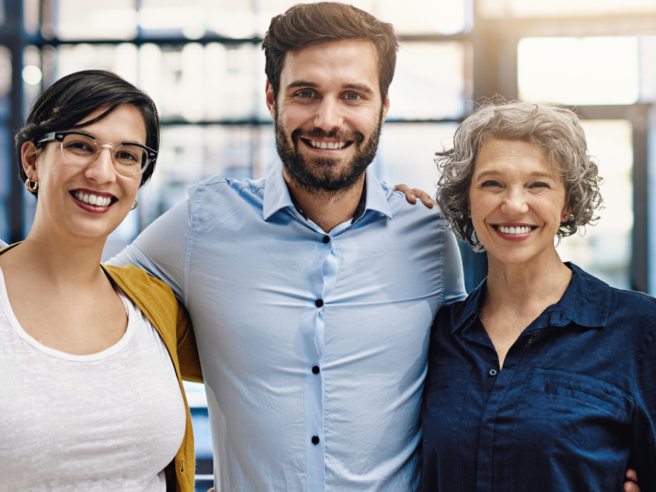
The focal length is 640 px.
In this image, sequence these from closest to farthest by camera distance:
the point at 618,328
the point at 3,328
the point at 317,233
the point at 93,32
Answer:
the point at 3,328, the point at 618,328, the point at 317,233, the point at 93,32

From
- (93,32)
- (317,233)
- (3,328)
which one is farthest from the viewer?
(93,32)

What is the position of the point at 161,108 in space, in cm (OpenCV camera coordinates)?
(-141, -117, 536)

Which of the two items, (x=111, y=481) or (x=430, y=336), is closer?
(x=111, y=481)

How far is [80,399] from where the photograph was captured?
1.16 meters

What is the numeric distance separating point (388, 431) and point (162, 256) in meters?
0.73

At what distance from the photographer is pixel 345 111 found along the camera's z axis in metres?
1.60

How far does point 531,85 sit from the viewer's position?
553cm

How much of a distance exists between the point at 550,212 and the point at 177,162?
14.1 feet

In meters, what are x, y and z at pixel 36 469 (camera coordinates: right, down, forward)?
(-0.52, 0.40, 1.11)

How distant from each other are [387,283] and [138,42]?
178 inches

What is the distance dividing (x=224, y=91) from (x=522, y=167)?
425 cm

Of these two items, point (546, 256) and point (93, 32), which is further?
point (93, 32)

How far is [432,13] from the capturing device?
18.0 feet

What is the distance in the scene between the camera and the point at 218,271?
163 centimetres

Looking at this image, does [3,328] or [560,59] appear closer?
[3,328]

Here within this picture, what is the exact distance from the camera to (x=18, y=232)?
5550 millimetres

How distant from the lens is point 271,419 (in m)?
1.55

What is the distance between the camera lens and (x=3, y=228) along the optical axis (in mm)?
5661

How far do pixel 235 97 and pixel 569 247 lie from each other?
309cm

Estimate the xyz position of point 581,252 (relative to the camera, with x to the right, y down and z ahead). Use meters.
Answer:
(2.13, 0.06, 5.60)

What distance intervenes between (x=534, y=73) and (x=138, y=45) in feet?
11.0

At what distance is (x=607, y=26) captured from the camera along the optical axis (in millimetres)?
5468
